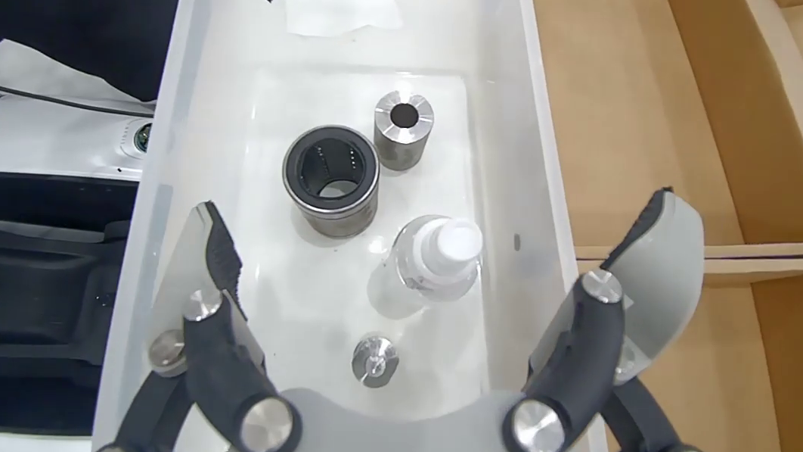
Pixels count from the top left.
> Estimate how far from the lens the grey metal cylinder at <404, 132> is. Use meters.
0.224 m from the camera.
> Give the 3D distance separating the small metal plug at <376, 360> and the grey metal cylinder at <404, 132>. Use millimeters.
Somewhere around 128 mm.
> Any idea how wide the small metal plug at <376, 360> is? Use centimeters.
About 2.3 cm, judging by the image.
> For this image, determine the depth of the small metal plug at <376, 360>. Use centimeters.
That's 18.3 cm.
